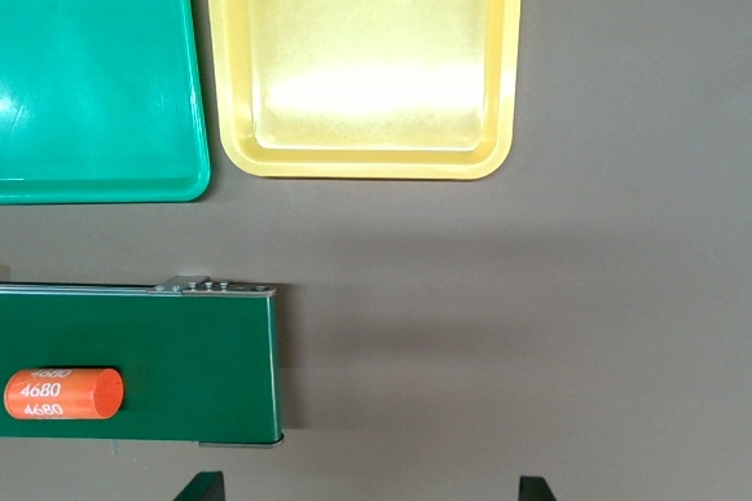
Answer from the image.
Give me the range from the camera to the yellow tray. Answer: 46.3 centimetres
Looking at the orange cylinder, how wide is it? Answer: 4.4 centimetres
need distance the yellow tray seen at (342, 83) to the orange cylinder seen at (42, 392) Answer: 38.6 centimetres
